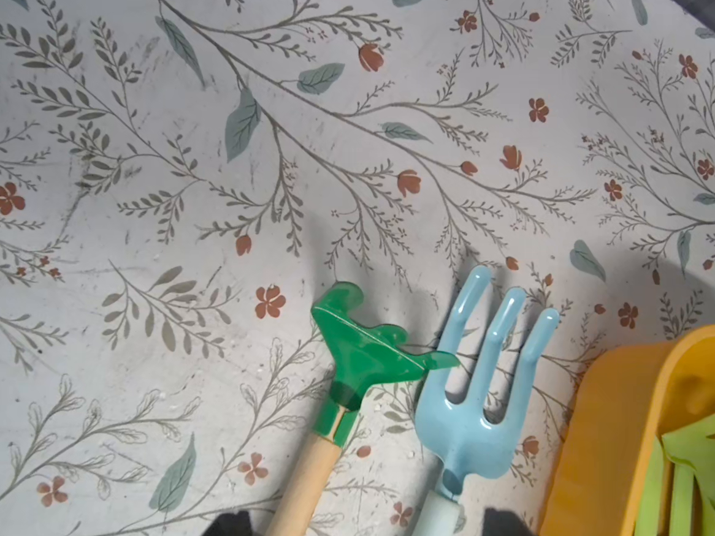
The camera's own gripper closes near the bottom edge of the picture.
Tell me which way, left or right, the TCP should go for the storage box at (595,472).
Right.
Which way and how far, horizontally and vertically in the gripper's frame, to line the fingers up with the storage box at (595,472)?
0.123 m right; 0.085 m down.
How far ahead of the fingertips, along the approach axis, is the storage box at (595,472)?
Roughly 0.092 m.
